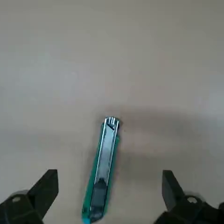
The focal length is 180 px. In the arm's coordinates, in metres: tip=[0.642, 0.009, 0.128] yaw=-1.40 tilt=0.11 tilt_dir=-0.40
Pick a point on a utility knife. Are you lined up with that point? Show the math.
Utility knife: at (101, 175)
Where the gripper would land: (112, 144)
Gap right in the image ≈ -0.016 m
Gap up in the image ≈ -0.047 m
Image right, in the arm's axes = (cos(yaw), sin(yaw)) = (cos(-1.40), sin(-1.40)) = (0.170, -0.985)
Image up, in the arm's axes = (-sin(yaw), cos(yaw)) = (0.985, 0.170)
Move = gap right × image right + gap up × image up = -0.016 × (0.170, -0.985) + (-0.047) × (0.985, 0.170) = (-0.049, 0.008) m
New position = tip + move = (0.642, 0.009) + (-0.049, 0.008) = (0.593, 0.017) m
Length of the move = √((-0.049)² + 0.008²) = 0.050 m
Lined up (within 0.02 m)? 0.050 ≥ 0.02, so no
